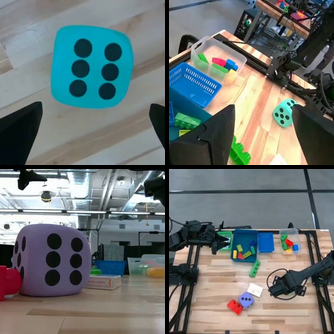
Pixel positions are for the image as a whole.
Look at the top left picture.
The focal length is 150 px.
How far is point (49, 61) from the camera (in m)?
0.212
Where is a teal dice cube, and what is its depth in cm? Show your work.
Location: (91, 66)
Opposite edges: (88, 108), (96, 26)
Apparent span = sqrt((96 - 88)^2 + (108 - 26)^2) = 82 px
Physical span ≈ 7.9 cm
Distance = focal length * physical span / apparent span = 150 * 7.9 / 82 = 14.5 cm
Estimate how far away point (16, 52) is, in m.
0.207
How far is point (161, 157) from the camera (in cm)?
25.7
